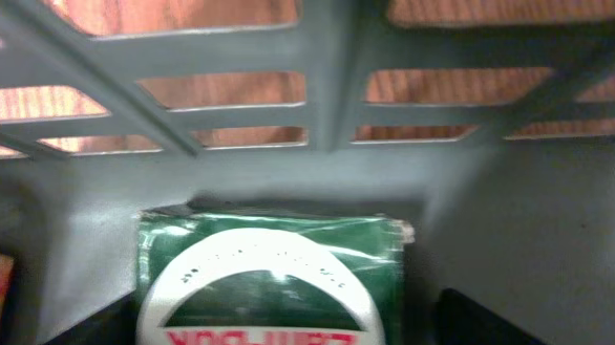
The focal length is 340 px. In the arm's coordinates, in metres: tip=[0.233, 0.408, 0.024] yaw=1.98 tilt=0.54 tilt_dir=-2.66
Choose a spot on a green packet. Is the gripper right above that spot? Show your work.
Green packet: at (270, 288)
Where the gripper would land: (286, 309)
Error right in the picture: about -0.003 m
Error up in the picture: about 0.009 m
Picture right, in the arm's axes = (cos(yaw), sin(yaw)) = (cos(1.98), sin(1.98)) = (-0.398, 0.917)
Picture up, in the arm's axes = (-sin(yaw), cos(yaw)) = (-0.917, -0.398)
Move = error right * picture right + error up * picture up = -0.003 * (-0.398, 0.917) + 0.009 * (-0.917, -0.398) = (-0.007, -0.006) m
Target = tip + move = (0.233, 0.408) + (-0.007, -0.006) = (0.226, 0.402) m
Length of the move = sqrt((-0.007)^2 + (-0.006)^2) = 0.009 m
Lined up (within 0.02 m)? 0.009 < 0.02, so yes
